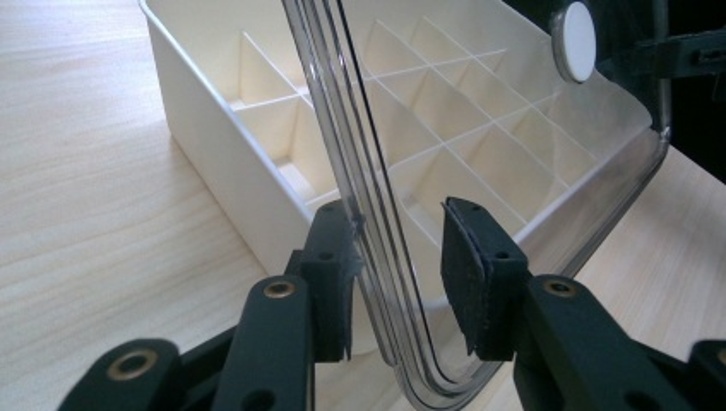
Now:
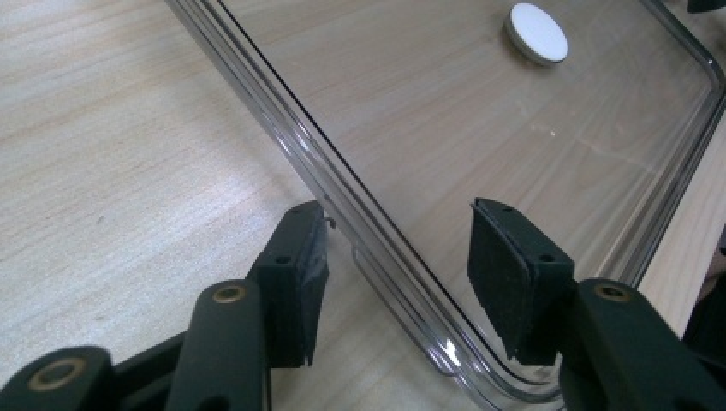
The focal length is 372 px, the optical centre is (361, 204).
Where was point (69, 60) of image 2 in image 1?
out of view
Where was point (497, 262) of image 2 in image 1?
on the gripper
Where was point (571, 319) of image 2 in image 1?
on the gripper
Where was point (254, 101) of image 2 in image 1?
out of view
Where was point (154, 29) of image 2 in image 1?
out of view
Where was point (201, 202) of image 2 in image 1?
out of view
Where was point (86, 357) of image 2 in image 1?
on the gripper
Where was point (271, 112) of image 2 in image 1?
out of view
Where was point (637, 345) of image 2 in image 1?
on the gripper
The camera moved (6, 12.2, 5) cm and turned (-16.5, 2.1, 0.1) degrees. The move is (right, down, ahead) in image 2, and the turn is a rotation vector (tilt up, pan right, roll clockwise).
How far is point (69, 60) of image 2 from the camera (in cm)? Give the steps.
Same point in image 1: out of view, so can't triangulate
Estimated depth ≈ 10.8 cm
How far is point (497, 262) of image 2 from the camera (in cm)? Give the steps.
Same point in image 1: it moves with the camera, so can't triangulate
Estimated depth ≈ 8.1 cm
